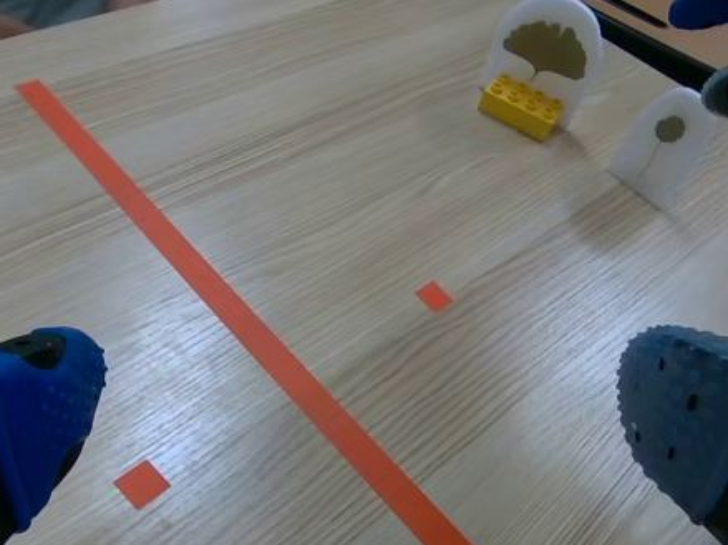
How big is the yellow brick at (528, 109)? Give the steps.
Real span ≈ 6.6 cm
Edge pixels: (485, 88), (557, 124)
Span in the image = √((557 - 485)² + (124 - 88)²) = 80 px
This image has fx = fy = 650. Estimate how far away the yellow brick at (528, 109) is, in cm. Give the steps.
Distance = focal length · real span / span in the image = 650 · 6.6 / 80 = 53.6 cm
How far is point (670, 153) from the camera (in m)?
0.496
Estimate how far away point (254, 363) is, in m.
0.373
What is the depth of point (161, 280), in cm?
39.9
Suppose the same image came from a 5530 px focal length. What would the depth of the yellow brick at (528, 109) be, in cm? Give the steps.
Distance = focal length · real span / span in the image = 5530 · 6.6 / 80 = 456.2 cm
